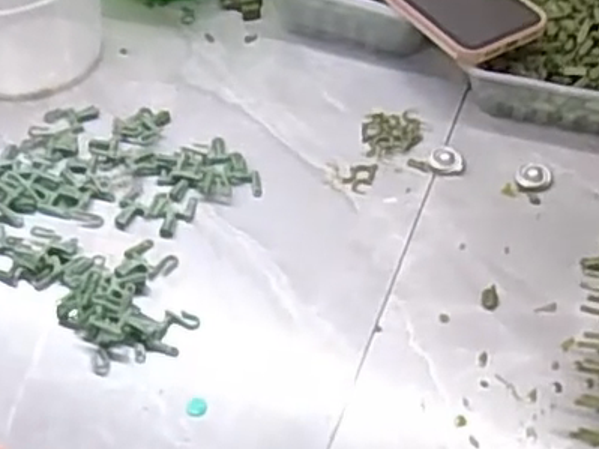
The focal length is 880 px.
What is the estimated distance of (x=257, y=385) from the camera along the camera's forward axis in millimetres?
482

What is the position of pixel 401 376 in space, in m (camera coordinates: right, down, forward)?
(0.056, 0.082, 0.482)

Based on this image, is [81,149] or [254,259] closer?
[254,259]

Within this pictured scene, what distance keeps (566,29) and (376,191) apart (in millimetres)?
207

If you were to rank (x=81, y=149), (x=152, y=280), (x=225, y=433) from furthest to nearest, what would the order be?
(x=81, y=149) > (x=152, y=280) > (x=225, y=433)

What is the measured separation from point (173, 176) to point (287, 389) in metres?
0.178

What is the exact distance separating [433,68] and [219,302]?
265 millimetres

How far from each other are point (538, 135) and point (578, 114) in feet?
0.106

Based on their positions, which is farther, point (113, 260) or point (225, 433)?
point (113, 260)

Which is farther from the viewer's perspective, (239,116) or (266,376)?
(239,116)

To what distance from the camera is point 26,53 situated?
0.689 m

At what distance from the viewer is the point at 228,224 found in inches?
22.06

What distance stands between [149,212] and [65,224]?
5.3 centimetres

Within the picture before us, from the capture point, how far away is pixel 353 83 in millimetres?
652

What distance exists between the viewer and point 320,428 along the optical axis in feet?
1.514

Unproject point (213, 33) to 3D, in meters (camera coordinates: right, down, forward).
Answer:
(-0.069, -0.153, 0.701)

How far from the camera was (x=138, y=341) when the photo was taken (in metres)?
0.498

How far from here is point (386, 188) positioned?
57.8cm

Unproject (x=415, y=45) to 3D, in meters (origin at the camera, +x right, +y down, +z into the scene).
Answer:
(0.088, -0.136, 0.660)

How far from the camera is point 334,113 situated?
0.627m

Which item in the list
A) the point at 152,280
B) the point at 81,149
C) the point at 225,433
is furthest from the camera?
the point at 81,149

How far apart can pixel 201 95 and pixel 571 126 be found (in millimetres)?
265

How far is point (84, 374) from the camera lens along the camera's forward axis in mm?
488
